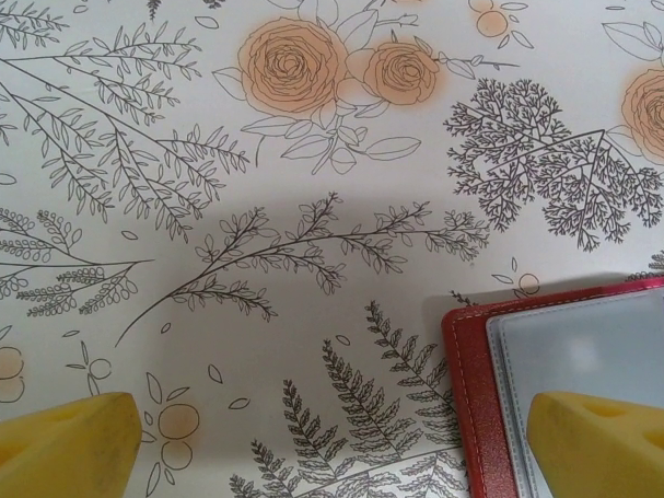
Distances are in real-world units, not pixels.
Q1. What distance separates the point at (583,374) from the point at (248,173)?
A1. approx. 13.5 cm

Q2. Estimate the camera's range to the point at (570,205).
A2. approx. 15.3 cm

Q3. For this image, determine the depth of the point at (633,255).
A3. approx. 15.1 cm

